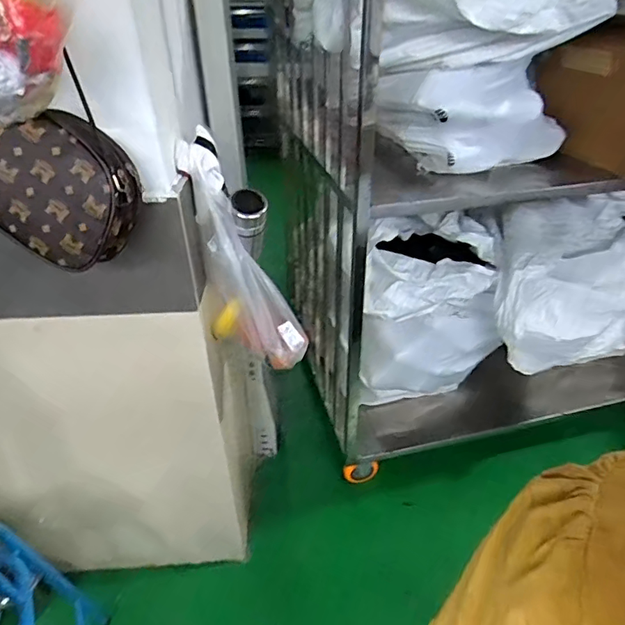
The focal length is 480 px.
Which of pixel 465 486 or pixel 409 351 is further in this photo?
pixel 465 486

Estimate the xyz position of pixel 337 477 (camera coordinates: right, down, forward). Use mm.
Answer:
(71, 471, 1388)

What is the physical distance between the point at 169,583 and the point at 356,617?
17.87 inches

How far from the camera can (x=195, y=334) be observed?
82.3 centimetres

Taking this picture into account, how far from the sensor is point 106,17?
22.30 inches

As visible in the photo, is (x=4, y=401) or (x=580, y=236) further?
(x=580, y=236)

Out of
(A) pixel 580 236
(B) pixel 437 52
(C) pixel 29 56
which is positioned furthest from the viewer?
(A) pixel 580 236

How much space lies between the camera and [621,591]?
176 mm

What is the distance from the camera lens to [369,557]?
4.089 ft

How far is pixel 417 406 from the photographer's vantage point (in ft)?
4.760

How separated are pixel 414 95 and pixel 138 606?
4.086 ft

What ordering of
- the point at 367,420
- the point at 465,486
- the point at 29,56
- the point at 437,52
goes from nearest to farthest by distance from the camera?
the point at 29,56
the point at 437,52
the point at 465,486
the point at 367,420

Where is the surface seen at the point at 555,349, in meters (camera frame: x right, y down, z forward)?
(0.560, 0.084, 1.107)

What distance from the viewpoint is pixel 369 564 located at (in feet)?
4.055

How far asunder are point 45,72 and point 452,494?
126.8 centimetres

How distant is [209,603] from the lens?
1154 millimetres

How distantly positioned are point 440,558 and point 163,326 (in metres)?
0.922

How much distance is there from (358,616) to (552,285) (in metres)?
0.900

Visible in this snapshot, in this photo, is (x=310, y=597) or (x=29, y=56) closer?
(x=29, y=56)

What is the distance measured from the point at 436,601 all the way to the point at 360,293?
76.4 cm

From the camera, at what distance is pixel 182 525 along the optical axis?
1118 millimetres

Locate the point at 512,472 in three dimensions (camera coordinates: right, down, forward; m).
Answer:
(0.535, 0.428, 1.289)

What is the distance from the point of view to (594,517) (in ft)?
0.624
